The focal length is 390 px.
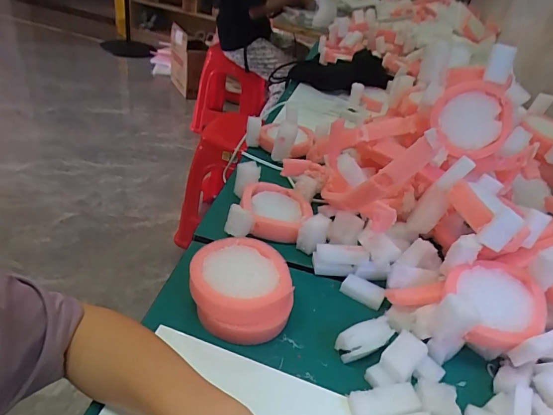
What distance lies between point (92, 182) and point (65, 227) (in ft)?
0.893

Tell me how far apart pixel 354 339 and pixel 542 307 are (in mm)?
203

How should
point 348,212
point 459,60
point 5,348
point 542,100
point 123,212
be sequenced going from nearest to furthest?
point 5,348, point 348,212, point 459,60, point 542,100, point 123,212

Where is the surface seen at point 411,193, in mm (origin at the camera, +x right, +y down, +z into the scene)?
(194, -20, 557)

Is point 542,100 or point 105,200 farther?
point 105,200

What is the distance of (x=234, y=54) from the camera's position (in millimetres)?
2019

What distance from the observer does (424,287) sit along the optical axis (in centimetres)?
45.3

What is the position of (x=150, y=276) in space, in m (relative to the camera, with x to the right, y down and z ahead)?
(-0.462, 0.252, 1.417)

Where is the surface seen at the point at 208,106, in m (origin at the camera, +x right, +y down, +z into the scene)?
(-0.407, -0.600, 2.306)

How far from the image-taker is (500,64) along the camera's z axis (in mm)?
499

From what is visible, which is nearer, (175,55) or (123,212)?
(123,212)

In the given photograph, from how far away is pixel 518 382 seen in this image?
373 millimetres

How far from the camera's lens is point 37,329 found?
0.295 m

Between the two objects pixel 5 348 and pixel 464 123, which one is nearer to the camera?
pixel 5 348

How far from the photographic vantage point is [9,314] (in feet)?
0.908

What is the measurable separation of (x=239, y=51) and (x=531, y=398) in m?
1.917

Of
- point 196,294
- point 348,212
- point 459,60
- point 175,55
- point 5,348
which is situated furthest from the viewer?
point 175,55

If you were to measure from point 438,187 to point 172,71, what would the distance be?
8.529 ft

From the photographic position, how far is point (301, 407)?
347 millimetres

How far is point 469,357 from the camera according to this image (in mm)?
430

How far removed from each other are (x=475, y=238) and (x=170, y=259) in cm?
123.6

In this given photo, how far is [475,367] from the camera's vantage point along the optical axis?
0.420 metres

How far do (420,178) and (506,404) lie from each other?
0.292m
